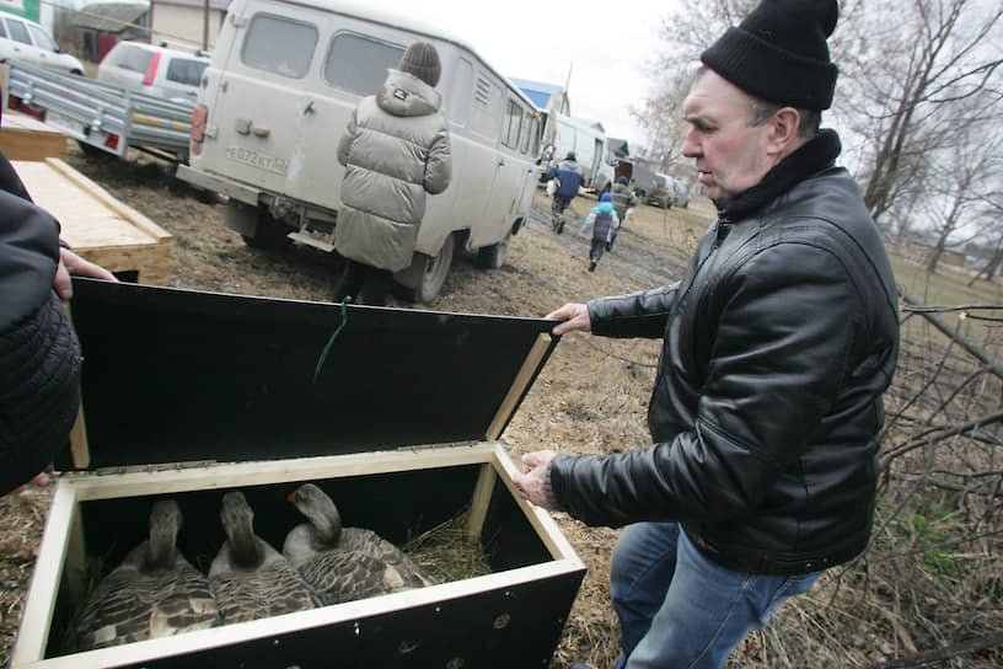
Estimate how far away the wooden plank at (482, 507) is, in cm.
249.4
